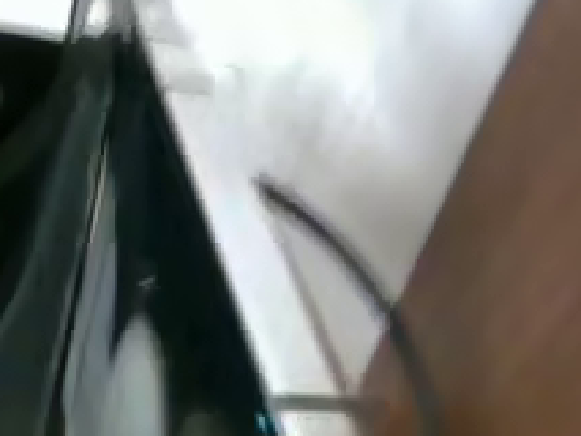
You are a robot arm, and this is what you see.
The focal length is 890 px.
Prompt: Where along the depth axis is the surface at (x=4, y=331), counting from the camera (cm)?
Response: roughly 14.7 cm

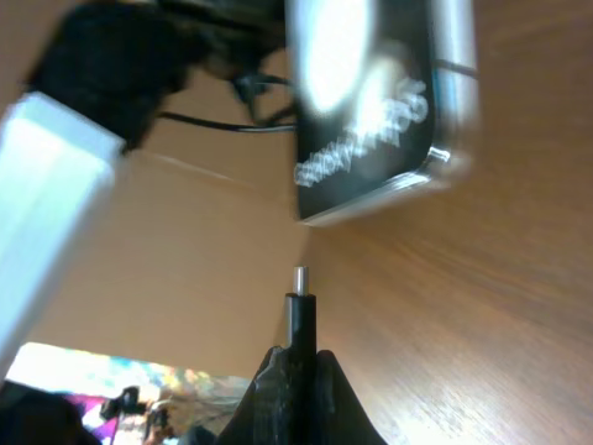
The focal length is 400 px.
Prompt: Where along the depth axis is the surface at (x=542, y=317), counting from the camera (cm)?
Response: roughly 31.8 cm

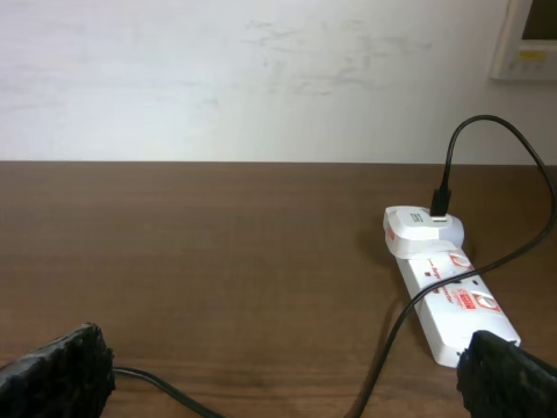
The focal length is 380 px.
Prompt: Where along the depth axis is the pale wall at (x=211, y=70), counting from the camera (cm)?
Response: roughly 55.7 cm

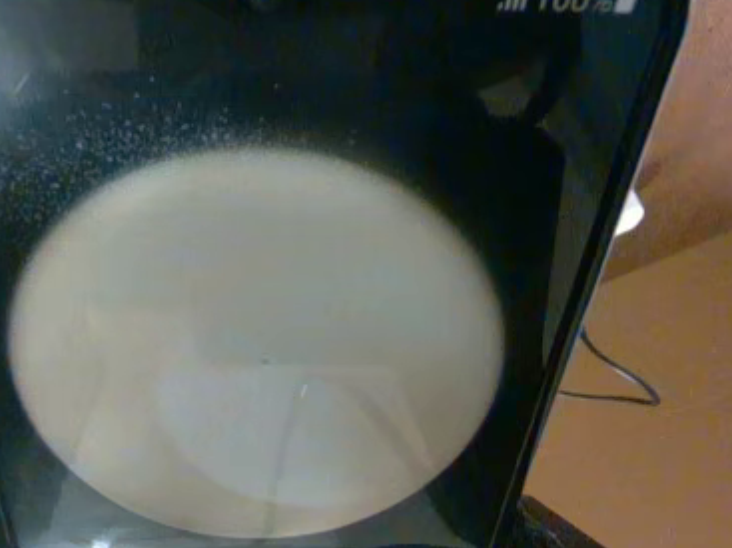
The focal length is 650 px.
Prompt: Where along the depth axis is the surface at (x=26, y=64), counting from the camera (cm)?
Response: roughly 5.3 cm

